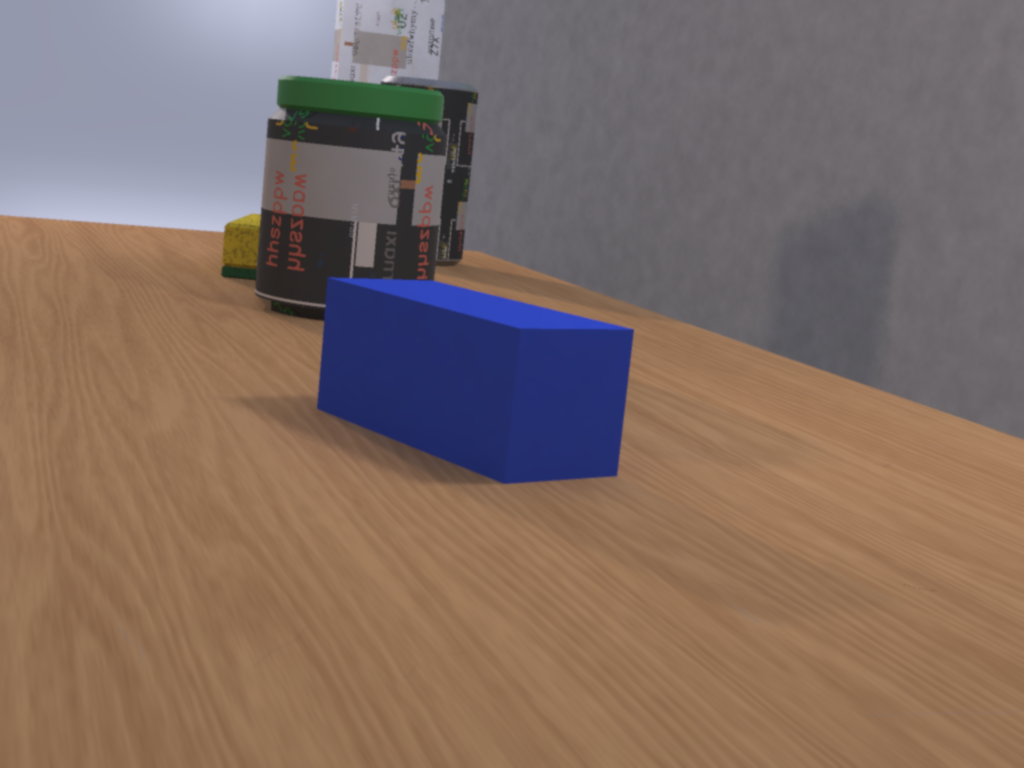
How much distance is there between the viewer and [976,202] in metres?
3.408

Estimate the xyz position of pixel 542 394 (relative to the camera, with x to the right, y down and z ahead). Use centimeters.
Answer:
(0.8, 0.3, 41.0)

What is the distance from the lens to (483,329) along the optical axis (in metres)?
0.414

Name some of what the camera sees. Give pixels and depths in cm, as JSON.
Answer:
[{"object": "block", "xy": [476, 378], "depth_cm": 41.7}]

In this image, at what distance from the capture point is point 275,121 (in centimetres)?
69.5

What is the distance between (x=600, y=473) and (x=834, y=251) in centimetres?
348.5

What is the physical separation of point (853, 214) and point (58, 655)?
364.3 centimetres

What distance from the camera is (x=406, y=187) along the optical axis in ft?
2.263

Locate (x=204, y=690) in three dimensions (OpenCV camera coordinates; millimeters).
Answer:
(-49, 49, 243)

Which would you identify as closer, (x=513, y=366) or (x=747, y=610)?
(x=747, y=610)

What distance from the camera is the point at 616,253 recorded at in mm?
4649

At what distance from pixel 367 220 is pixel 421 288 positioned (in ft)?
0.709

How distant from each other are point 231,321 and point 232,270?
172 mm

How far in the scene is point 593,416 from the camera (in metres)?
0.423

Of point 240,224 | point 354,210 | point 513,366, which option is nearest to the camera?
point 513,366

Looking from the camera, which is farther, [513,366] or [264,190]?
[264,190]

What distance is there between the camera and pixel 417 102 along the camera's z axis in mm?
689

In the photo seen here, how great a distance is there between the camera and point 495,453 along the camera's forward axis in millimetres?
411
